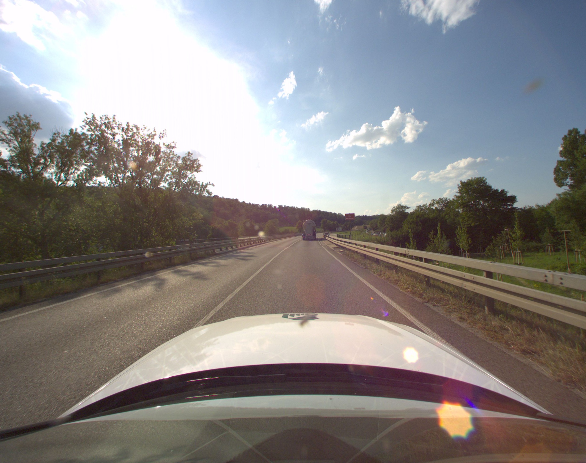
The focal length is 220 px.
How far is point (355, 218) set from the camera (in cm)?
2041

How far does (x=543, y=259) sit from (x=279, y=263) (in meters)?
38.4

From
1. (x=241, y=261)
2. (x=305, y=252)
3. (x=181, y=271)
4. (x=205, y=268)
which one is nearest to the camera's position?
(x=181, y=271)

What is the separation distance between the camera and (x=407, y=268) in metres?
6.91

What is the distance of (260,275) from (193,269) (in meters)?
3.42

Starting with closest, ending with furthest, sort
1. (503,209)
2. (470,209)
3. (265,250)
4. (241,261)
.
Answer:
(241,261), (265,250), (503,209), (470,209)

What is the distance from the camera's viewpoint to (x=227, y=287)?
6122 millimetres

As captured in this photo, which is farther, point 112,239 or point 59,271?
point 112,239

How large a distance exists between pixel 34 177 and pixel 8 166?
2.93 m

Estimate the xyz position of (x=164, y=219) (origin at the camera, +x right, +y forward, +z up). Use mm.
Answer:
(-18142, 30034, 1389)

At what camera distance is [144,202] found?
28.7 meters

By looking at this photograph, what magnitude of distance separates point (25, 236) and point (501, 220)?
78068 mm

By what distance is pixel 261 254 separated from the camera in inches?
586

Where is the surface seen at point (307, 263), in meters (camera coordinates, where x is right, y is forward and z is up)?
(0.46, 10.25, -1.56)

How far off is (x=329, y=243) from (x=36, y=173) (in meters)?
38.3

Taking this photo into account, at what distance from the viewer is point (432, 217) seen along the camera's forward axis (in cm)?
4545

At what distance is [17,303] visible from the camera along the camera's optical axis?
497cm

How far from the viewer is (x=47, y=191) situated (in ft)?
77.3

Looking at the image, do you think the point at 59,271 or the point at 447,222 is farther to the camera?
the point at 447,222

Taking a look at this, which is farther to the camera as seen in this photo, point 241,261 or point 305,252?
point 305,252

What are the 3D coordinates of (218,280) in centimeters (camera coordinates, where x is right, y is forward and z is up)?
(-246, 691, -157)

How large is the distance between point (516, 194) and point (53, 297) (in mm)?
66879

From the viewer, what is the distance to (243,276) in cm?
743
